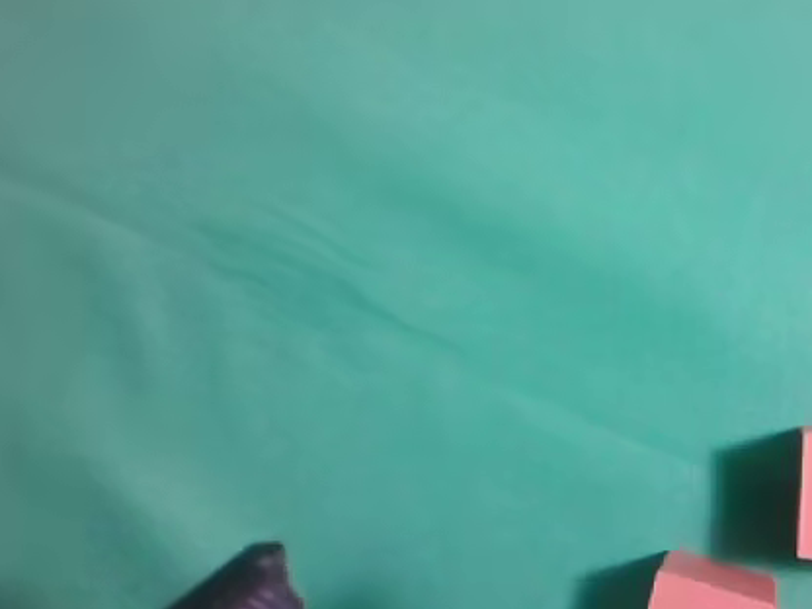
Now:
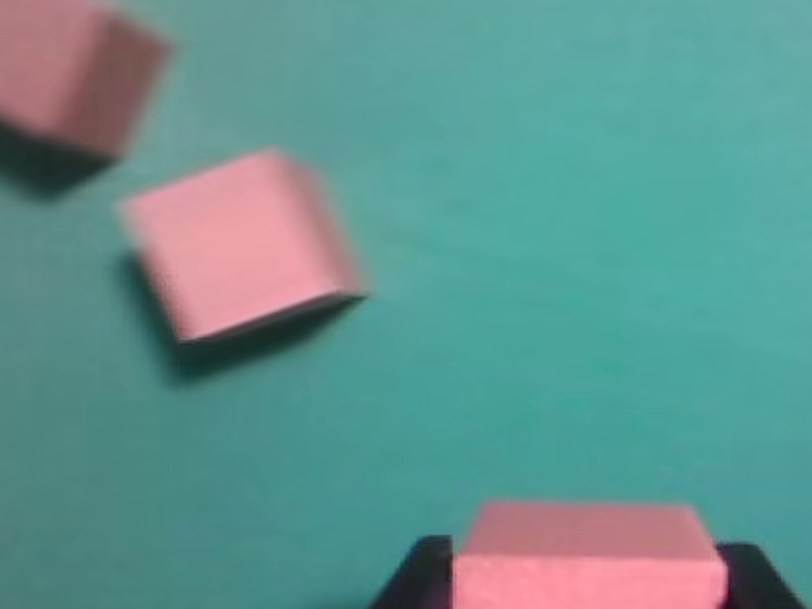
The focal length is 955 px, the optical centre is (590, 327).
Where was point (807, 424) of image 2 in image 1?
out of view
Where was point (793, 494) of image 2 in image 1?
out of view
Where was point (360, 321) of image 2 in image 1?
out of view
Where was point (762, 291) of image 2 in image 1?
out of view
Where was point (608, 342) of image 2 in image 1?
out of view
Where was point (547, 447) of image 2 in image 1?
out of view
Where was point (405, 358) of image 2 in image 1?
out of view
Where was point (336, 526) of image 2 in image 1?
out of view
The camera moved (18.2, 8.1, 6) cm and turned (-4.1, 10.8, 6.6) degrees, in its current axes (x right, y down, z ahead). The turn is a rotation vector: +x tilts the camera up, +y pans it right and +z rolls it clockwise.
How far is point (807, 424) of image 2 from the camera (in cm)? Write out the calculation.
Match in image 1: out of view, so can't triangulate
Depth by eye ≈ 21.4 cm
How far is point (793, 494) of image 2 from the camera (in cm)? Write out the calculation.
Match in image 1: out of view, so can't triangulate
Depth by eye ≈ 21.5 cm
